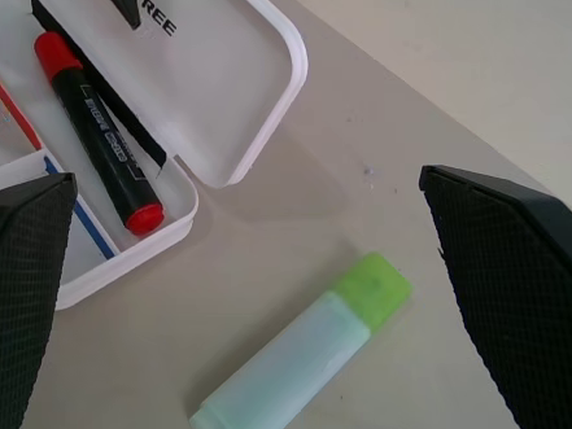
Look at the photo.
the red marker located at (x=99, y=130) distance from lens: 22.8 centimetres.
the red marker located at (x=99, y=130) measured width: 1.6 centimetres.
